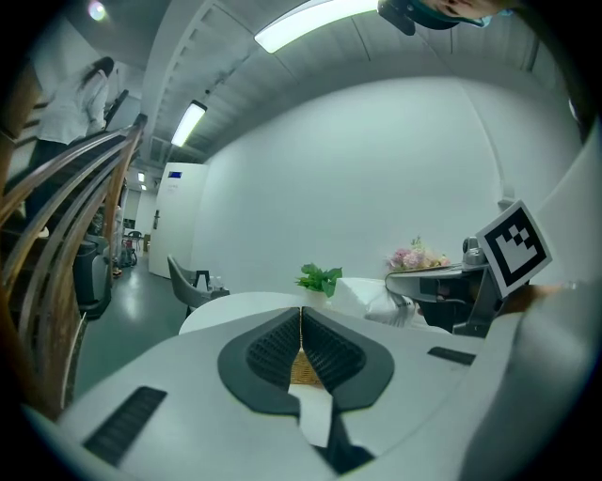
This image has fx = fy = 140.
Taking the point at (334, 263) as the closer one, how much farther is the point at (298, 163)? In cm, please.
Answer:
20.9 cm
Which is nearer in depth, the point at (220, 181) or the point at (283, 230)?
Answer:
the point at (283, 230)
How far is the point at (208, 232) away from the point at (298, 163)? In cm, please.
Answer:
141.0 cm
How far is the point at (208, 232) from me, looking through this camera? In cm, please.
Answer:
160.7 cm
What's the distance from my viewpoint to the point at (295, 260)? In cm, please.
Answer:
83.5 cm
Calculate the distance from the point at (220, 181) to the point at (283, 230). In cm, please.
Answer:
133.4 cm
Based on this photo, what's the distance between the point at (328, 364) and the point at (334, 263)? In cm, please.
Answer:
65.1 cm
